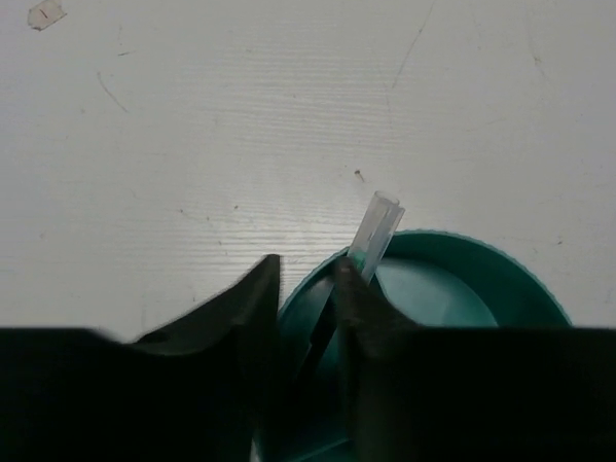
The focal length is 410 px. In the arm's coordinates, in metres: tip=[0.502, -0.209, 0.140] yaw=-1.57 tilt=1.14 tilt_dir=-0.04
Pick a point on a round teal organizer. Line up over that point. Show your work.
Round teal organizer: at (446, 279)
Spot straight below the gripper: (303, 275)
Gap right in the picture ≈ 0.092 m
Gap up in the picture ≈ 0.005 m
Picture right, in the arm's axes = (cos(yaw), sin(yaw)) = (cos(-1.57), sin(-1.57)) = (0.001, -1.000)
Picture up, in the arm's axes = (-sin(yaw), cos(yaw)) = (1.000, 0.001)
Move = gap right × picture right + gap up × picture up = 0.092 × (0.001, -1.000) + 0.005 × (1.000, 0.001) = (0.005, -0.092) m
Target = tip + move = (0.502, -0.209) + (0.005, -0.092) = (0.507, -0.301) m
Distance to move = √(0.005² + (-0.092)²) = 0.092 m
Lined up already (within 0.02 m)? 0.092 ≥ 0.02, so no
